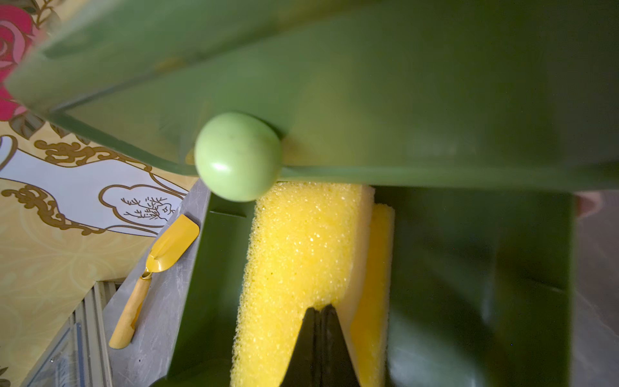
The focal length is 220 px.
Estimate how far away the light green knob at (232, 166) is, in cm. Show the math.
Physical span ≈ 2.2 cm
Opposite edges: (219, 195), (255, 118)
Span in the image = √((255 − 219)² + (195 − 118)²) = 85 px
Distance from the camera = focal length × physical span ÷ span in the image = 220 × 2.2 ÷ 85 = 5.7 cm
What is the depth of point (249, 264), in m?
0.128
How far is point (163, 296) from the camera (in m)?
0.340
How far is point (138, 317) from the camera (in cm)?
35.0
